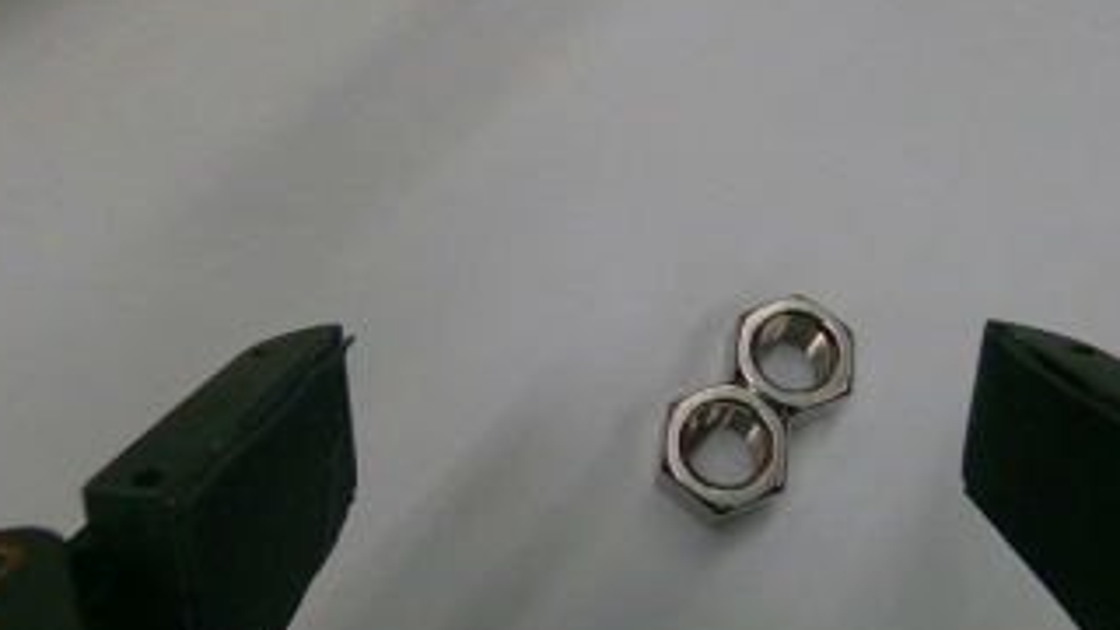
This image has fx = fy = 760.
object width the small shiny steel hexagonal nut near (722, 407) (inches): 0.8
camera range to the small shiny steel hexagonal nut near (722, 407) (inches): 5.3
